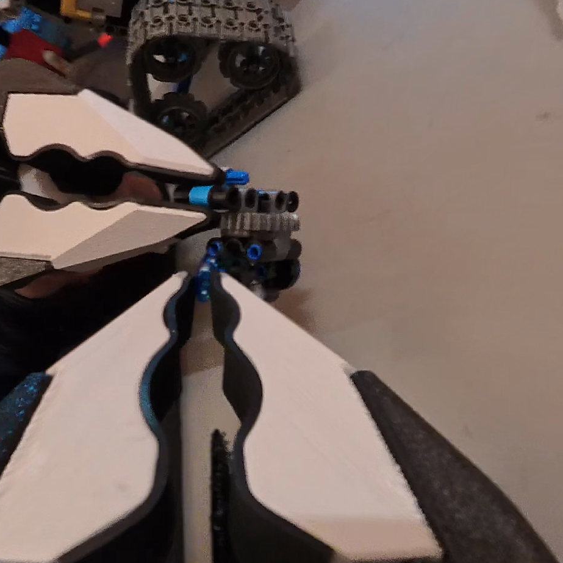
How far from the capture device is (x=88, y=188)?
0.716 ft

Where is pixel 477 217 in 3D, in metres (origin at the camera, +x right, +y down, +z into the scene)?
(0.071, -0.022, 0.203)

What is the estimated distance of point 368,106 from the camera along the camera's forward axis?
26.1cm

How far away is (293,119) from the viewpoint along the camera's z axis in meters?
0.293

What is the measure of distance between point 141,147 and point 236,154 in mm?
159

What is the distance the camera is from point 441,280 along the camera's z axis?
201 millimetres

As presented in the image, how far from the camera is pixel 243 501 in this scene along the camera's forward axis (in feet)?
0.224

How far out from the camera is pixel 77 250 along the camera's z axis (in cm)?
16.5

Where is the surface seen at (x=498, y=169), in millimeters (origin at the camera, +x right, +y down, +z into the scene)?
(79, -40, 206)

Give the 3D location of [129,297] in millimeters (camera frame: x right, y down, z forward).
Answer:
(-97, 11, 296)

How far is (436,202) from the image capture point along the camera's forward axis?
8.54 inches

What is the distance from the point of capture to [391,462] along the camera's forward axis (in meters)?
0.077

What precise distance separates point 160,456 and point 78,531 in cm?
1.7

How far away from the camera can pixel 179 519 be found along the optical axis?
0.227m
